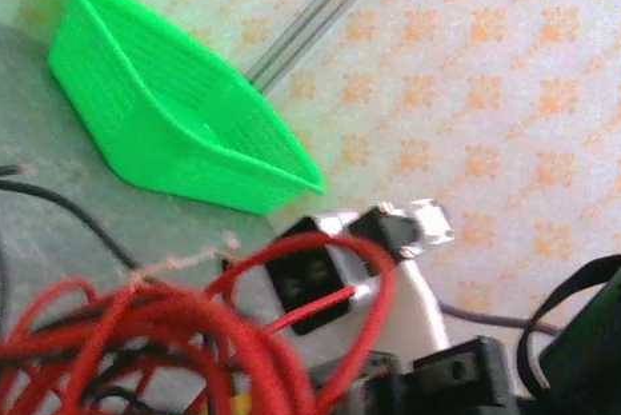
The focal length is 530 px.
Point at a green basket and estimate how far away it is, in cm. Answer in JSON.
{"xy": [213, 158], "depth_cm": 52.8}
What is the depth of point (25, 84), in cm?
51.0
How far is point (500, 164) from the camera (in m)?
0.709
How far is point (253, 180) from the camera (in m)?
0.621
